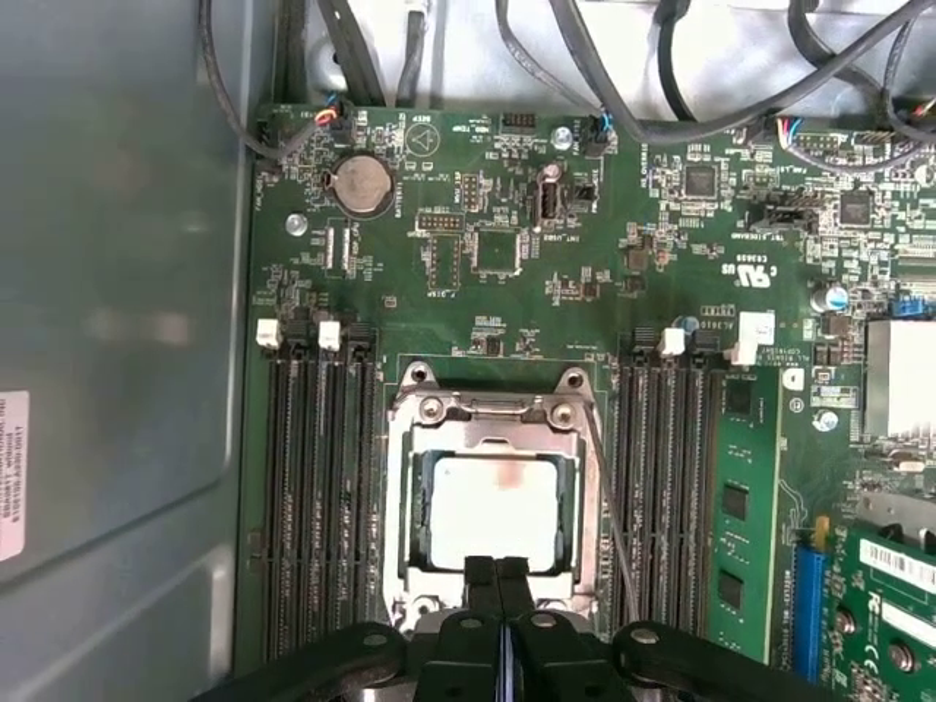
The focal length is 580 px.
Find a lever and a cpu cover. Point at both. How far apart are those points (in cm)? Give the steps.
Lever: at (609, 506), depth ≈ 20.7 cm
Cpu cover: at (490, 419), depth ≈ 20.3 cm
Offset in the image plane ≈ 5.3 cm
Depth offset = 20.7 − 20.3 = 0.4 cm
Distance = √(offset in the image plane² + depth offset²) = √(5.3² + 0.4²) = 5.3 cm
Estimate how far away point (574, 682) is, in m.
0.090
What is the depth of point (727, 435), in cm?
19.7
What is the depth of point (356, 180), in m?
0.203
